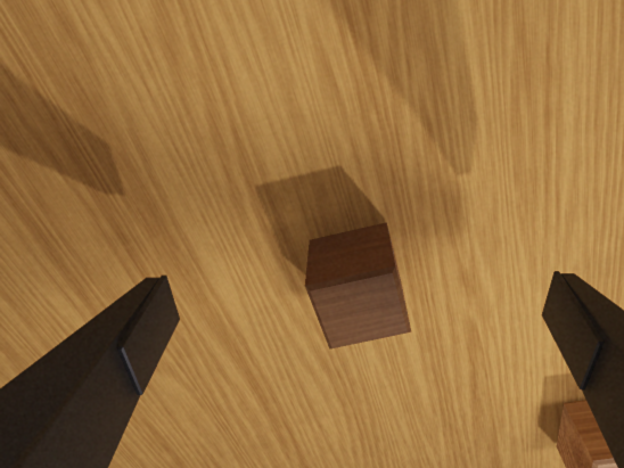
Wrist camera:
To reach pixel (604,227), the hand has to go right.
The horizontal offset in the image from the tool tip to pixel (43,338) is 12.5 centimeters left.
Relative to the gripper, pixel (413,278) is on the right.
